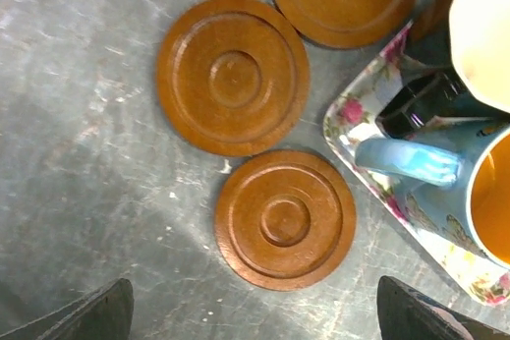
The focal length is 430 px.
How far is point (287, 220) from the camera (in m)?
0.329
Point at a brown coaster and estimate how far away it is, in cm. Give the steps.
Location: (232, 64)
Edges: (156, 76), (309, 76)
Apparent size = 309 - 156 = 153 px
Actual size ≈ 10.8 cm
Depth = focal length · actual size / apparent size = 430 · 10.8 / 153 = 30.4 cm
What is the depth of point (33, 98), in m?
0.307
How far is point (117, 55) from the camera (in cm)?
30.4
